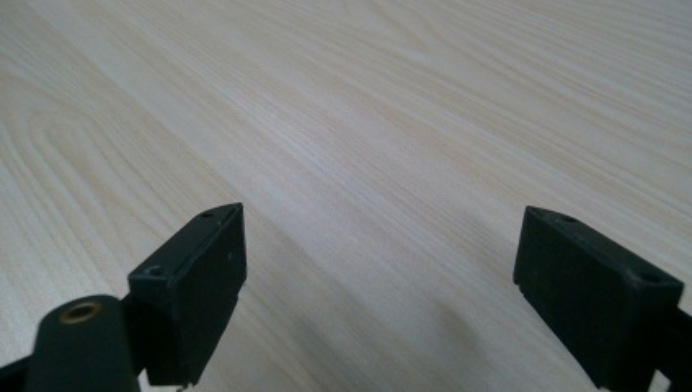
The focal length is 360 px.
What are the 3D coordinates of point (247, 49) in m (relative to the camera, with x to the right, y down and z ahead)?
(-0.054, -0.080, 0.195)

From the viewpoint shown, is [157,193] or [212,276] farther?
[157,193]

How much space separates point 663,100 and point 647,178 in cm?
5.9

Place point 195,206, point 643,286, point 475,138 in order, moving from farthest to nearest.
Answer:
point 475,138 → point 195,206 → point 643,286

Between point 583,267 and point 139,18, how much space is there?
0.249 m

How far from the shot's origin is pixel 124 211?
0.461 ft

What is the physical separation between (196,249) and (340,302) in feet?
0.214

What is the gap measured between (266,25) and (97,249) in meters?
0.149

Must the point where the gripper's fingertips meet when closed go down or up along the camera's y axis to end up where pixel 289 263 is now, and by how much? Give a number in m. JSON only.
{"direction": "down", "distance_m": 0.019}

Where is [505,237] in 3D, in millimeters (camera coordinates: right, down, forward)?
(62, 16, 138)

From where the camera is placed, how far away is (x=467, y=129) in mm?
168

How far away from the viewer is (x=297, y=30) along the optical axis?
20.6 cm

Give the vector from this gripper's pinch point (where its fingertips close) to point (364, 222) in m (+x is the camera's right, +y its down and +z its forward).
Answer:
(-0.001, 0.004, 0.028)

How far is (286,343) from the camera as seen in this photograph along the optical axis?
4.58 inches

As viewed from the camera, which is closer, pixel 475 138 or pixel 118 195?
pixel 118 195

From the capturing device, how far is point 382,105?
17.5cm

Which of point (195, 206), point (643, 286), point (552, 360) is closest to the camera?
point (643, 286)

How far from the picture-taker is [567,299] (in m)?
0.077

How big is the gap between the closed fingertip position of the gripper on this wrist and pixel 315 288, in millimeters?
35

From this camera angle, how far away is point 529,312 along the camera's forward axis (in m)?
0.123

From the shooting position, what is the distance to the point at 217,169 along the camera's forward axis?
0.499 feet

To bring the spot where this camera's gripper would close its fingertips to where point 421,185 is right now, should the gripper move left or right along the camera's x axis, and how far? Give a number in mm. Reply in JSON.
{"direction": "right", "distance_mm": 23}

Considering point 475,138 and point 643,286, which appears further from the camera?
point 475,138

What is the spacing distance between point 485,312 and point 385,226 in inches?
1.84

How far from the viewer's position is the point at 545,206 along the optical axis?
0.146m

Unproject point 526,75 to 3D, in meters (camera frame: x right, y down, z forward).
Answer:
(0.097, -0.064, 0.189)

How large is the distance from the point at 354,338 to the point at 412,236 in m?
0.044
